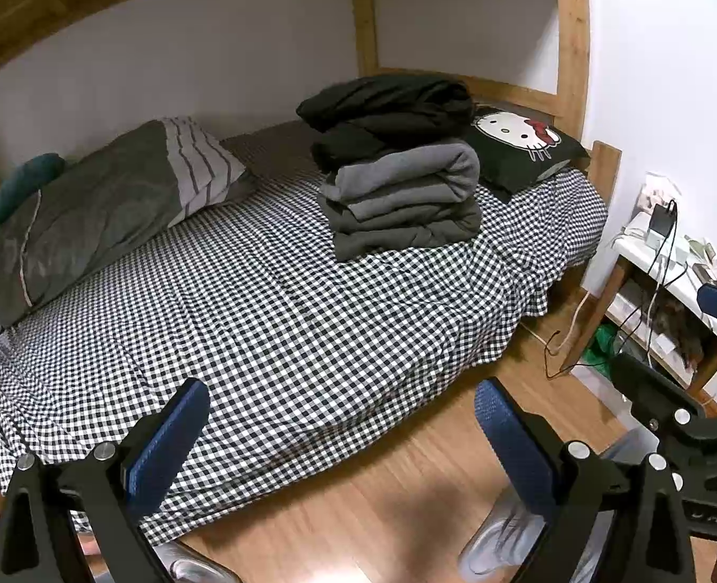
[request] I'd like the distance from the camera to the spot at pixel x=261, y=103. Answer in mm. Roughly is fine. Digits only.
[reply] 1366
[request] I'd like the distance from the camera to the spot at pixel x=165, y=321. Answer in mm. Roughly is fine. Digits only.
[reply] 475
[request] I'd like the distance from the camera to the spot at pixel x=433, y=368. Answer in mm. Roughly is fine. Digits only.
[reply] 525
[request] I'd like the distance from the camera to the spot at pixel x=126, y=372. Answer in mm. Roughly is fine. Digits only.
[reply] 386
